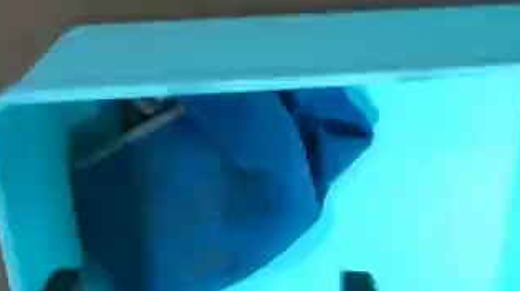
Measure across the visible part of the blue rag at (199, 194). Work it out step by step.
Real size: about 14.5 cm
Opposite edges: (91, 261), (354, 101)
Size in pixels = sqrt((354 - 91)^2 + (261 - 101)^2) = 308 px
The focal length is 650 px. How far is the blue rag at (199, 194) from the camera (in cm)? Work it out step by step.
Distance from the camera = focal length * real size / size in pixels = 650 * 14.5 / 308 = 30.6 cm
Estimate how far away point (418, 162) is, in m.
0.33
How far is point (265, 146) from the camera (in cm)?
29.4
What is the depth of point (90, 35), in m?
0.27
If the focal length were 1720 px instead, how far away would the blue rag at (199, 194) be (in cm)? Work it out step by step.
Distance from the camera = focal length * real size / size in pixels = 1720 * 14.5 / 308 = 81.0 cm
